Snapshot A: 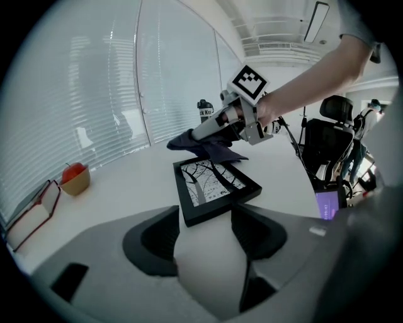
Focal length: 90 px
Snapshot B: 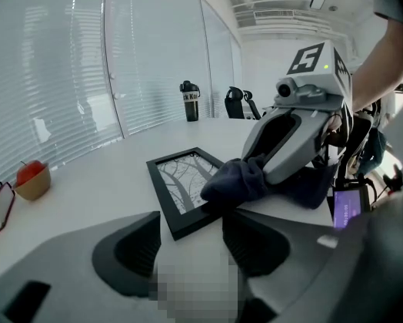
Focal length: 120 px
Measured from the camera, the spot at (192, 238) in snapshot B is 0.10 metres away.
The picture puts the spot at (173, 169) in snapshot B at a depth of 0.19 metres.
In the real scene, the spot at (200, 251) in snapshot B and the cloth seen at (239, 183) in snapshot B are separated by 0.07 metres, point to point.
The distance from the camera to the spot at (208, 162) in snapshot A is 0.22 metres.
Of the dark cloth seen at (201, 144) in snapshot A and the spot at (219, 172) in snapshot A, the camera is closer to the spot at (219, 172) in snapshot A.
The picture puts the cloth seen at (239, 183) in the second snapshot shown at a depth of 0.10 metres.
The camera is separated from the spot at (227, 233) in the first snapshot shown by 0.09 metres.
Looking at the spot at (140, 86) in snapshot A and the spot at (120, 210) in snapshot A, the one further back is the spot at (140, 86) in snapshot A.
